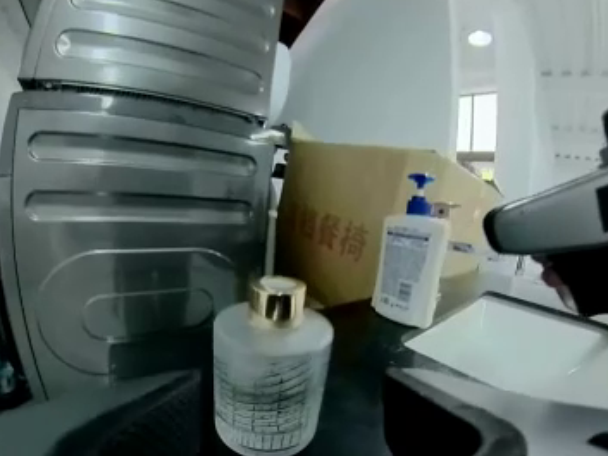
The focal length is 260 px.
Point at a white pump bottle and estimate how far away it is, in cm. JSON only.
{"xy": [412, 265], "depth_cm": 31.0}
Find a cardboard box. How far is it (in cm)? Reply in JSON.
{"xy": [340, 240], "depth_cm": 64.0}
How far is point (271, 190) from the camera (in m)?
0.560
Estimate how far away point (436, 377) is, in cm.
6.4
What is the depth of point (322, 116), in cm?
145.4
